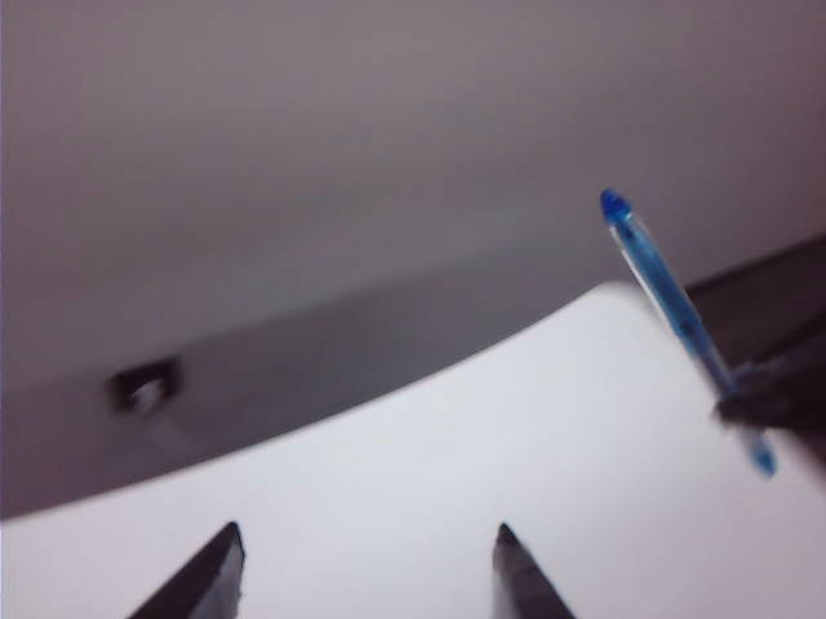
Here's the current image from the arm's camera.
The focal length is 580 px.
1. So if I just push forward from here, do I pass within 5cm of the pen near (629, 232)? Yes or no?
no
